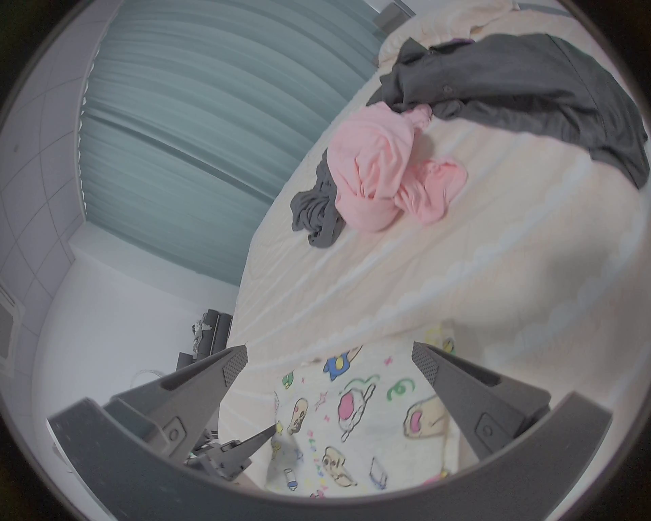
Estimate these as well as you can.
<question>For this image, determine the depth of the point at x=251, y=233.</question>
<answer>71.7 inches</answer>
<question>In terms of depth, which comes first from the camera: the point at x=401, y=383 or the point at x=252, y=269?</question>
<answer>The point at x=401, y=383</answer>
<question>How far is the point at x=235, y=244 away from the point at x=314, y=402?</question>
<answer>81.1 inches</answer>
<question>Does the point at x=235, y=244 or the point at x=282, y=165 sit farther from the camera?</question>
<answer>The point at x=235, y=244</answer>
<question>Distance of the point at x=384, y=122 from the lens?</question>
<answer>7.1 inches</answer>
